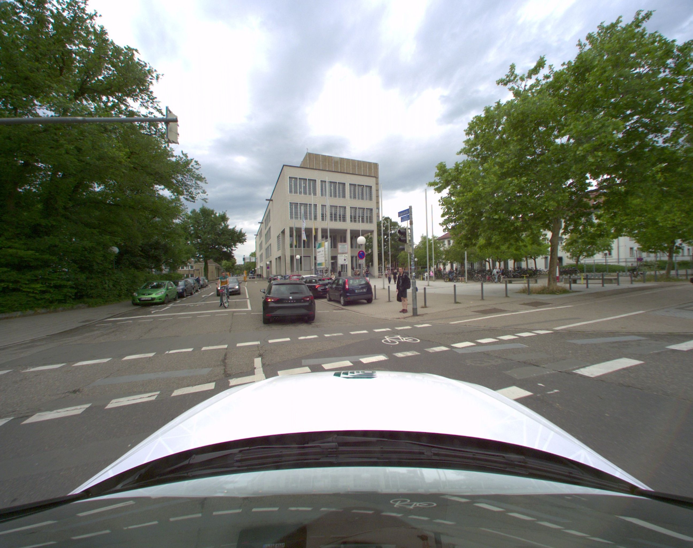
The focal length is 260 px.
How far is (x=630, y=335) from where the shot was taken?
19.5 ft

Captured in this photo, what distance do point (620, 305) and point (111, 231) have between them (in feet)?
102

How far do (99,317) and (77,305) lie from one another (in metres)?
4.54

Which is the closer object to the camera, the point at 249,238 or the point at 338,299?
the point at 338,299

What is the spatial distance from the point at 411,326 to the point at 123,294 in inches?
826

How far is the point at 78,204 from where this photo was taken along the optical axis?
15887 mm

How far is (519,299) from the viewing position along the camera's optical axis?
11936mm

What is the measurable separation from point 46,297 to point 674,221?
1424 inches

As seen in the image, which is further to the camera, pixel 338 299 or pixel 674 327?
pixel 338 299

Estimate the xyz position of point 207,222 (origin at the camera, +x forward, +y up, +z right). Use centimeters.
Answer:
(5971, 1142, -3315)

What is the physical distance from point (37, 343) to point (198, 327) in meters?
3.96

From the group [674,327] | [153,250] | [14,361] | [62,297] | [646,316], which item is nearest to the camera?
[14,361]

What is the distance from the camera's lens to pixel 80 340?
7049mm

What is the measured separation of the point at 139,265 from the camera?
946 inches

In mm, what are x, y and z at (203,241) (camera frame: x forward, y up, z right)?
(60384, 7169, -34434)

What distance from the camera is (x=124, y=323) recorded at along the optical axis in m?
9.66

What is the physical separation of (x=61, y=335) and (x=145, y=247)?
21.3 metres

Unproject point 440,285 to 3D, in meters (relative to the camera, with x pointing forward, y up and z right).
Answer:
(28.03, -1.35, 9.67)

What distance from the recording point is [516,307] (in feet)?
32.9

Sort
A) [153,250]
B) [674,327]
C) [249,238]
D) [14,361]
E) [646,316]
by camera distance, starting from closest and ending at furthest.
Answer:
[14,361] < [674,327] < [646,316] < [153,250] < [249,238]

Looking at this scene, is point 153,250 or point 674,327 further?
point 153,250

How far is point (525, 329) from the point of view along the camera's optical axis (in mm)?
6840

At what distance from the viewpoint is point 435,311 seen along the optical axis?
9744 mm
